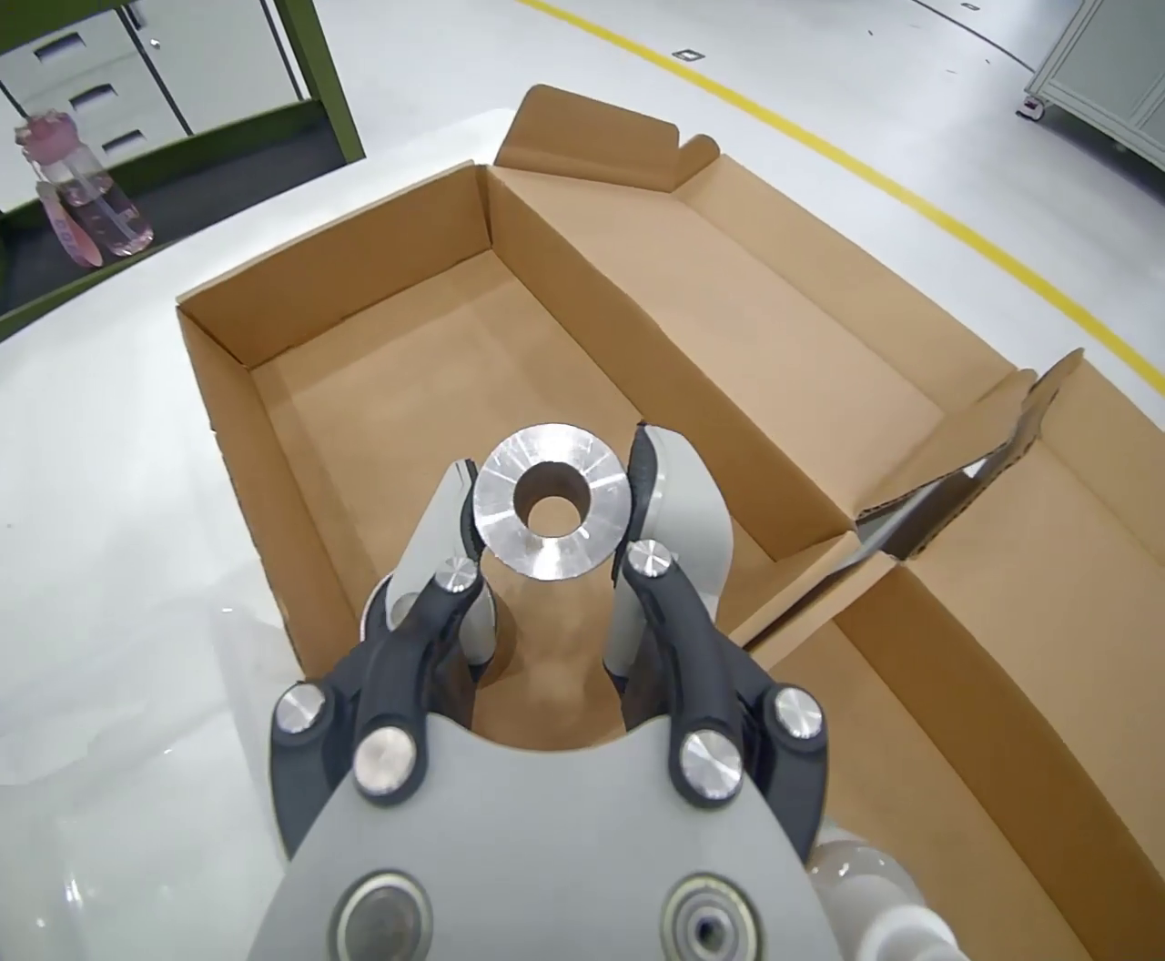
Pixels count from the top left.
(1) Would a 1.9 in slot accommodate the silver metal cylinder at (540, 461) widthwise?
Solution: Yes.
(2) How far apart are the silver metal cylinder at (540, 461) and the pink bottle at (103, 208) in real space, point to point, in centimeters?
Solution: Looks like 97.5 cm.
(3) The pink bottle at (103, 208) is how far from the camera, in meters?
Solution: Somewhere near 0.618 m.
